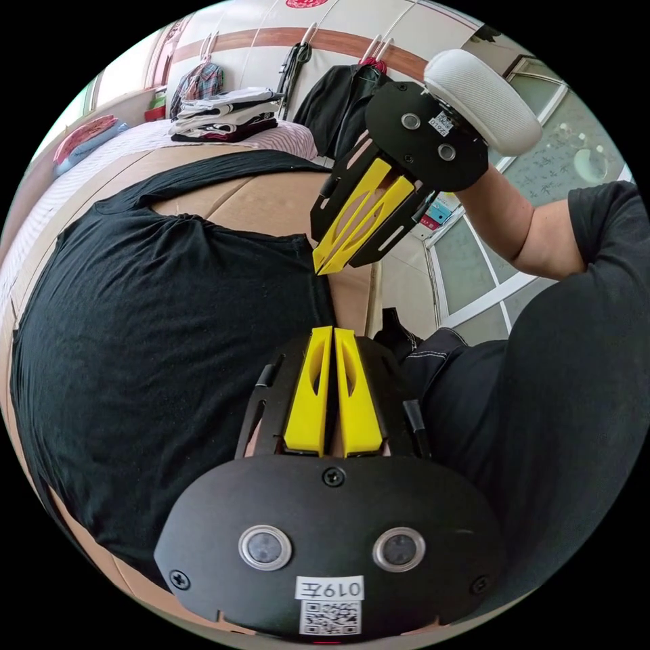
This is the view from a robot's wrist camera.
(1) Say the depth of pixel (181, 254).
Solution: 0.216 m
(2) What's the depth of pixel (456, 244) in this frame?
Solution: 1.526 m
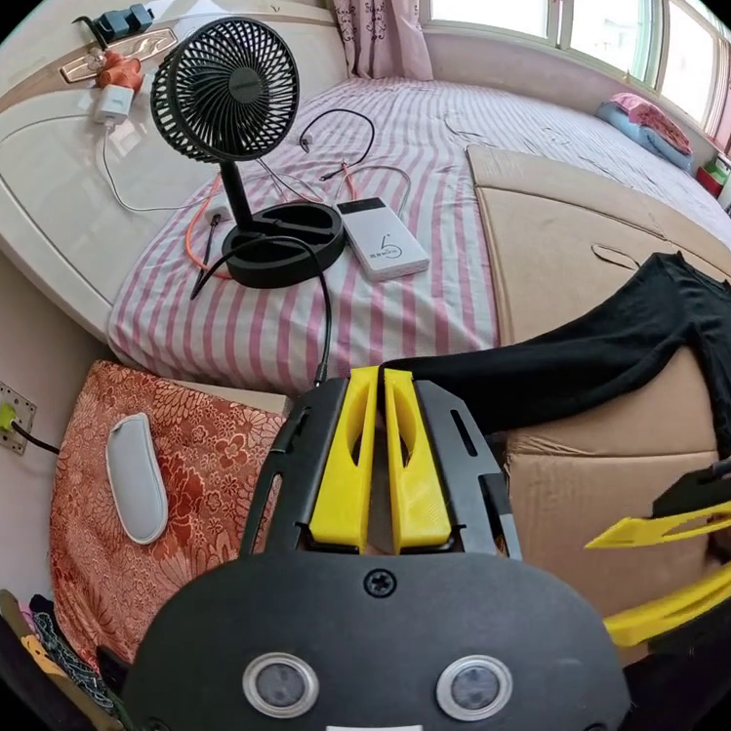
(3) Say the depth of pixel (479, 329).
Solution: 0.357 m
(4) What's the depth of pixel (370, 220) in this frame?
Solution: 0.452 m
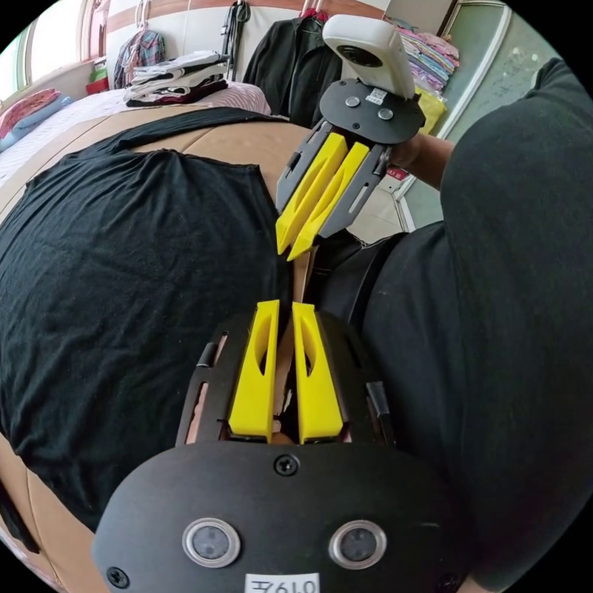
(5) Say the depth of pixel (423, 397).
Solution: 0.128 m
(6) What's the depth of pixel (207, 146) in this frame?
Solution: 0.374 m
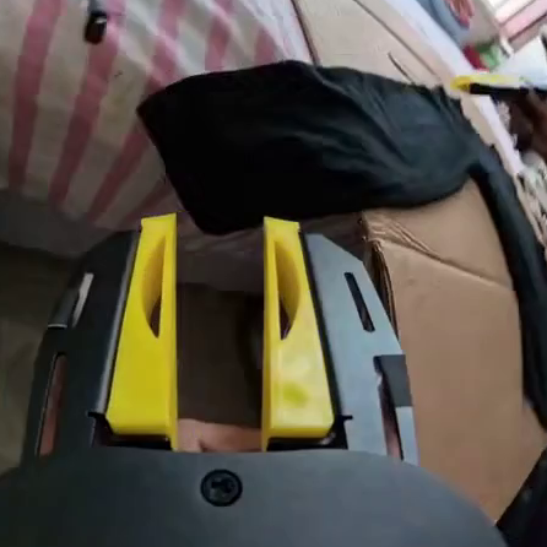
(7) Say the depth of pixel (303, 442).
Solution: 0.070 m
(8) What's the depth of pixel (38, 25) in this frame?
Solution: 0.139 m
